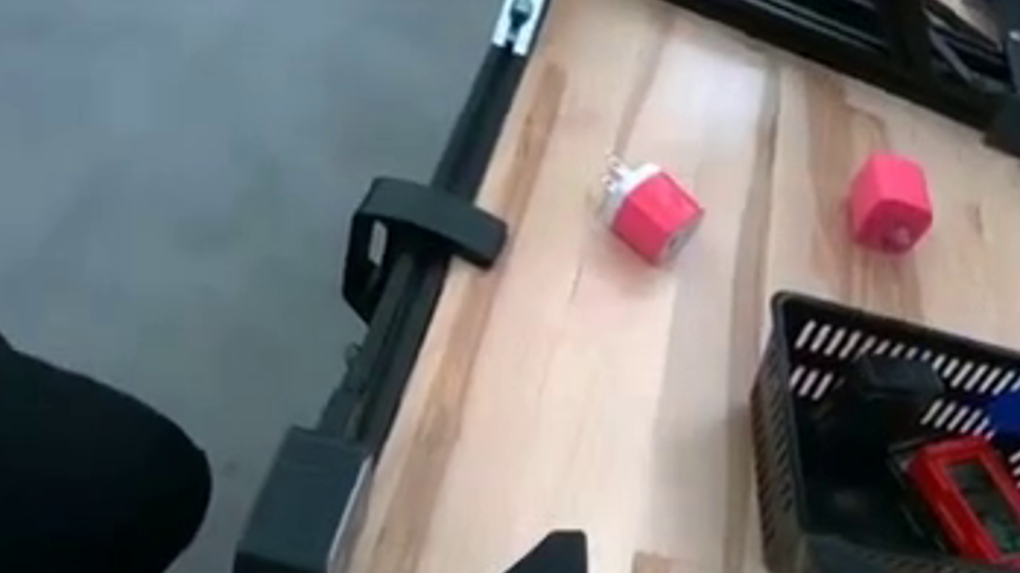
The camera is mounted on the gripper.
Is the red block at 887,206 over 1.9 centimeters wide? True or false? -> true
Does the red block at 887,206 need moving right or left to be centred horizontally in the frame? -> left
